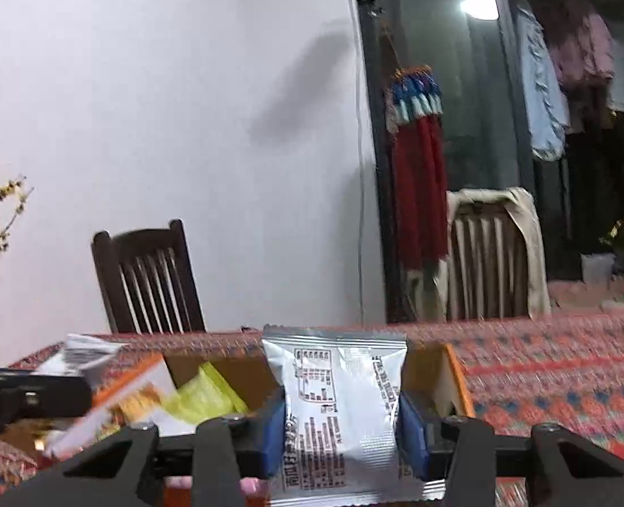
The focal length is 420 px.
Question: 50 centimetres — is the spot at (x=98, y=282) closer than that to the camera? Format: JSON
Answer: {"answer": false}

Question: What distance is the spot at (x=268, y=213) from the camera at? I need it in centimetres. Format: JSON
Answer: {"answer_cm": 202.5}

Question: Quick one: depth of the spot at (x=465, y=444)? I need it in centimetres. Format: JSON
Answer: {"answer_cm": 7.7}

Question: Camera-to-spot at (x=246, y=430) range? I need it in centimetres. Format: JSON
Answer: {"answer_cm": 9.6}

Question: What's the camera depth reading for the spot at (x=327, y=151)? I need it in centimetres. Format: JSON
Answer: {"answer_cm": 196.5}

